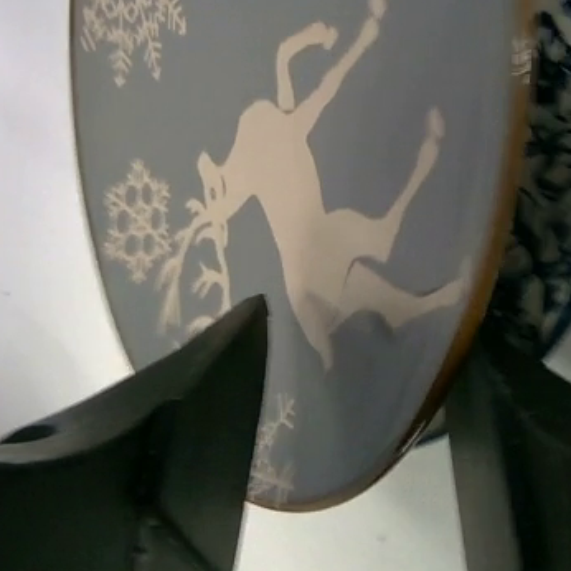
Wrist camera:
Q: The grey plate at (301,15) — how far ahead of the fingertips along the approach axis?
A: Around 77 mm to go.
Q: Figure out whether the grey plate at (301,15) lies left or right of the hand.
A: My answer: left.
